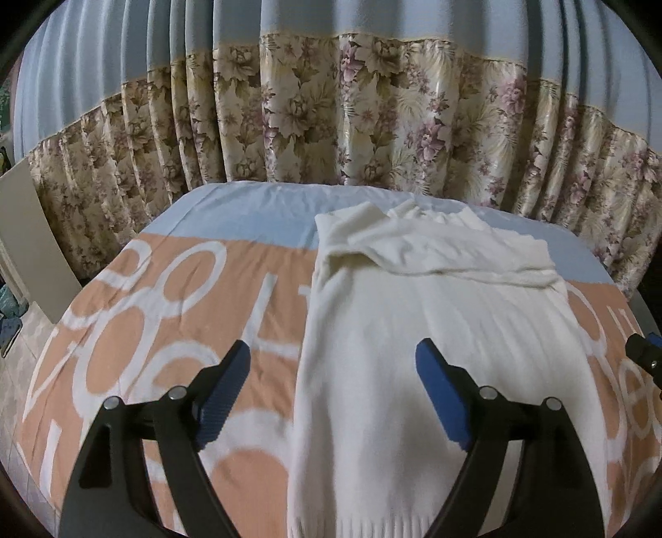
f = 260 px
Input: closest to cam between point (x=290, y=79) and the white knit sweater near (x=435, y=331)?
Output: The closer one is the white knit sweater near (x=435, y=331).
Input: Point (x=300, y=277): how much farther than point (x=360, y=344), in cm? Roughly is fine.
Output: 8 cm farther.
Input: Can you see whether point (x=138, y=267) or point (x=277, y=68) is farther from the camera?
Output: I think point (x=277, y=68).
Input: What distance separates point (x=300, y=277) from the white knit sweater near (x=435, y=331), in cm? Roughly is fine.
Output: Around 17 cm, point to point.
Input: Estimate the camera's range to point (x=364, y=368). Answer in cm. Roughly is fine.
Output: Looks like 21 cm.
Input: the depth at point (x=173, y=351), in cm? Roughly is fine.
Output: 22 cm.
